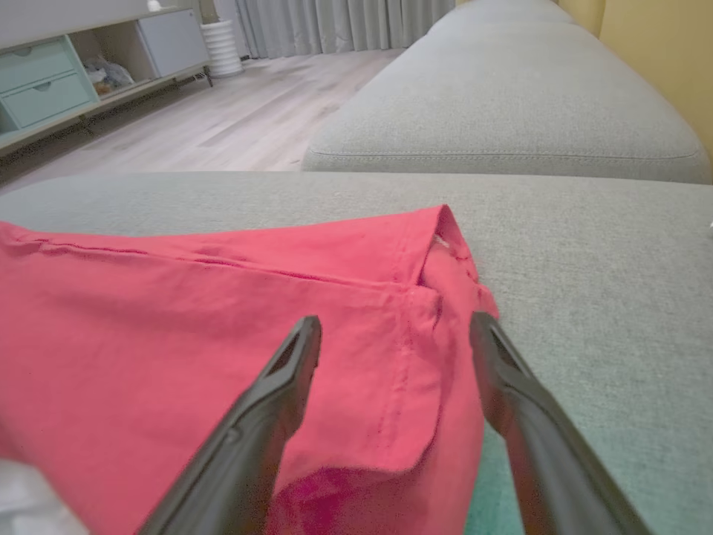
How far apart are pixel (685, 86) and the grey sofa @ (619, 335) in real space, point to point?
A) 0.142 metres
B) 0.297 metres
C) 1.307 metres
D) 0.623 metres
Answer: D
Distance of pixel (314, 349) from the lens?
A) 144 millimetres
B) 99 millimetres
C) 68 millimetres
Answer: B
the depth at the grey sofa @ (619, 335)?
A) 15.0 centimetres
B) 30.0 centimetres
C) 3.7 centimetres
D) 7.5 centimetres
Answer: A
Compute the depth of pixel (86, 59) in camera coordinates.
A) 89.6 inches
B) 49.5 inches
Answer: A
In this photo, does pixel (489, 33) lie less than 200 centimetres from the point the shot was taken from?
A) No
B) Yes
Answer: B
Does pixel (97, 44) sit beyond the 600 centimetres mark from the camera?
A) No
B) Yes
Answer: A
